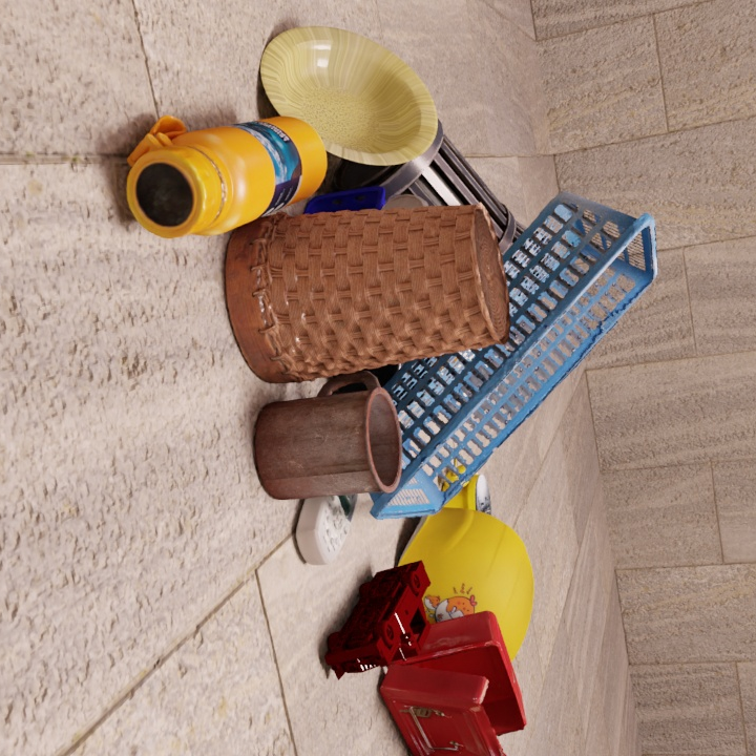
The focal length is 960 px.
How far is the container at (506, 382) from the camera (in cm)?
96.4
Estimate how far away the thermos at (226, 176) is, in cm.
75.2
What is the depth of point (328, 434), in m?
0.792
